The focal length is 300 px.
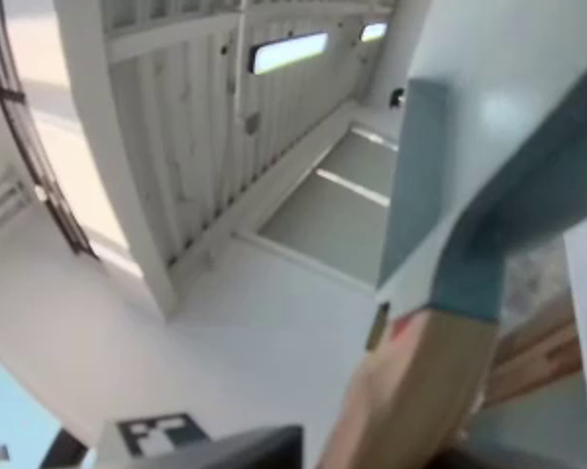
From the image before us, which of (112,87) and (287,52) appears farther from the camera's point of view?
(287,52)

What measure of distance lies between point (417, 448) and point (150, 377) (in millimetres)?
2741

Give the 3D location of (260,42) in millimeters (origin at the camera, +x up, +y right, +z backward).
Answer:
(1703, -340, -2491)

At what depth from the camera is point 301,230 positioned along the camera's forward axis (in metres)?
3.646

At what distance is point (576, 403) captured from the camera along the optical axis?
2.371 ft

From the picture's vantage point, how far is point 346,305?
2.813 meters

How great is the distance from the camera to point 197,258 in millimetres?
2891

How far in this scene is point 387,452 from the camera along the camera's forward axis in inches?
1.99

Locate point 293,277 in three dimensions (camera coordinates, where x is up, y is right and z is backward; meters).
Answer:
(-0.433, -0.005, -2.974)

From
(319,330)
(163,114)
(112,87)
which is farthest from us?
(319,330)

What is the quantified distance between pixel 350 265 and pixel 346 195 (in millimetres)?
1261

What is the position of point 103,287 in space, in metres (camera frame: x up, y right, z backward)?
(-0.452, -1.866, -2.687)

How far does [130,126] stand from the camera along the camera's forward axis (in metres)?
1.756

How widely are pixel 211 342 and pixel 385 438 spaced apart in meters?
2.678

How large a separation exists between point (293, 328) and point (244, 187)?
177.4cm

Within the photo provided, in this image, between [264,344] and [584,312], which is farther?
[264,344]

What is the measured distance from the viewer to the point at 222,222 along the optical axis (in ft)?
10.603

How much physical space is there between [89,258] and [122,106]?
192.4 cm

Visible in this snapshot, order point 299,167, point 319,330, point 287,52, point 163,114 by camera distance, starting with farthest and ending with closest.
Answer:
1. point 299,167
2. point 319,330
3. point 287,52
4. point 163,114

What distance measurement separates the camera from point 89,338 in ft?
7.758

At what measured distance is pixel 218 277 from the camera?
9.480 ft

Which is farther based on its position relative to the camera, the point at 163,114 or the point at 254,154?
the point at 254,154

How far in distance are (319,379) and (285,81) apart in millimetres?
3155
